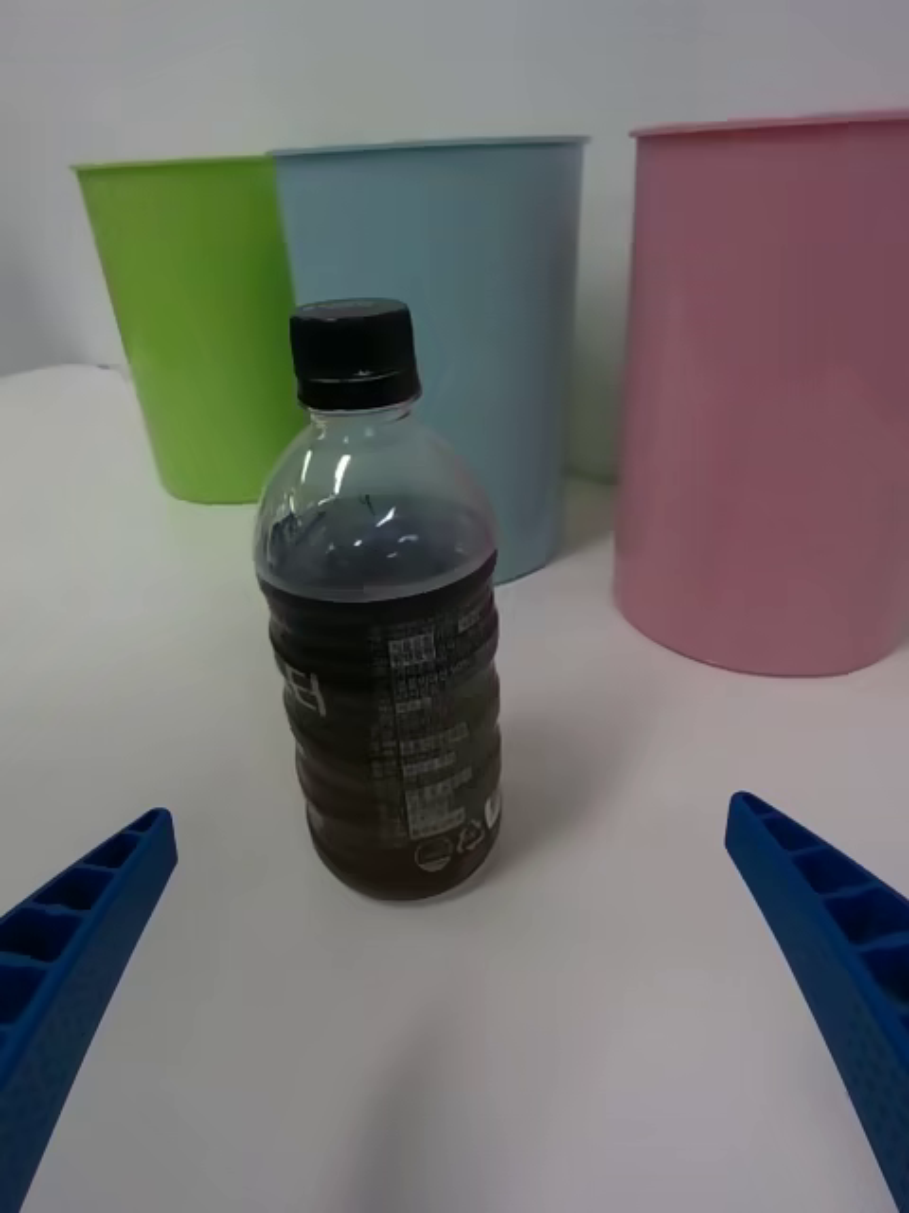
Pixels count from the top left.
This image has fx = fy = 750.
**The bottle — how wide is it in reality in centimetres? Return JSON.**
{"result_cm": 6.2}

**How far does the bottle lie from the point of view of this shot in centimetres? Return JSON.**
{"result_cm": 19.1}

